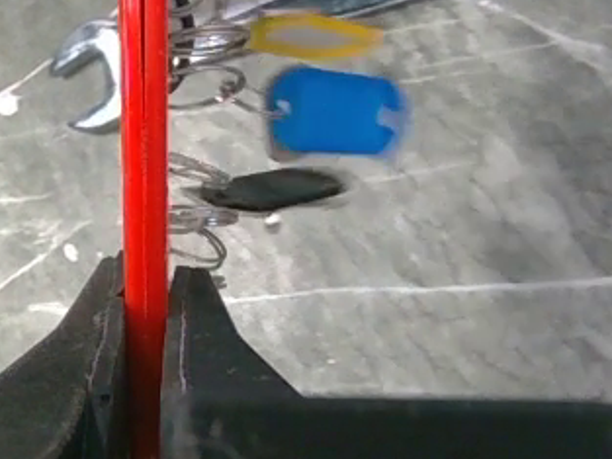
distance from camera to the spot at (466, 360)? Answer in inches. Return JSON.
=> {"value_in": 11.7}
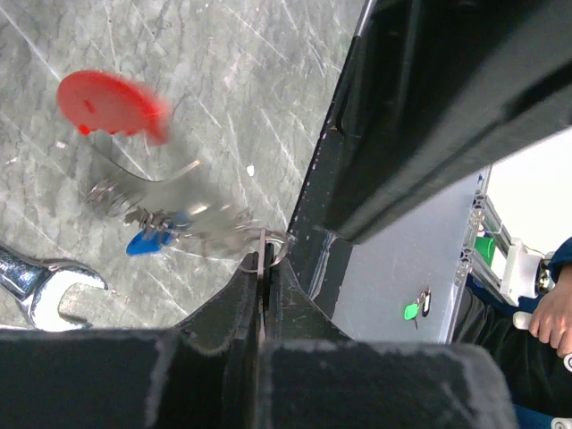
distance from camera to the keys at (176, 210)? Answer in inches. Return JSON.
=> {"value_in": 12.0}
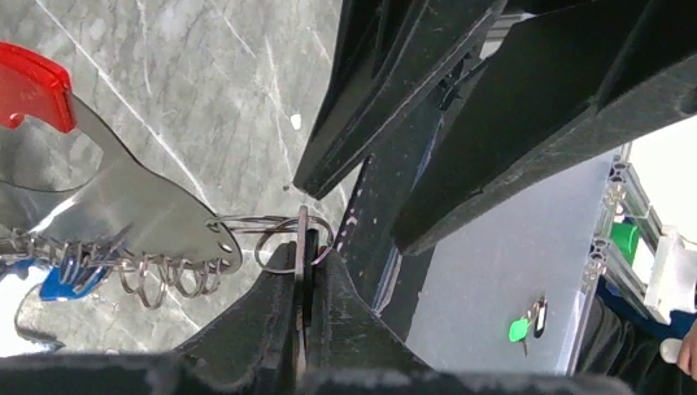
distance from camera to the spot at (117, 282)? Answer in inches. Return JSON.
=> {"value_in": 11.1}
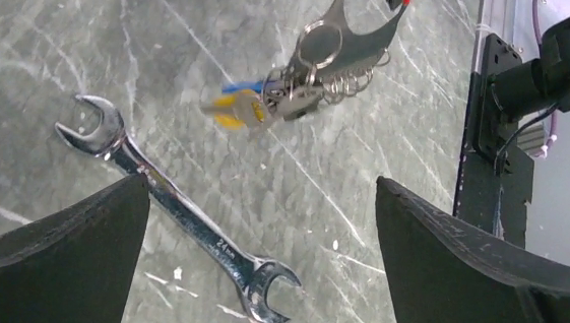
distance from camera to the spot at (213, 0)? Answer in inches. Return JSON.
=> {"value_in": 15.3}
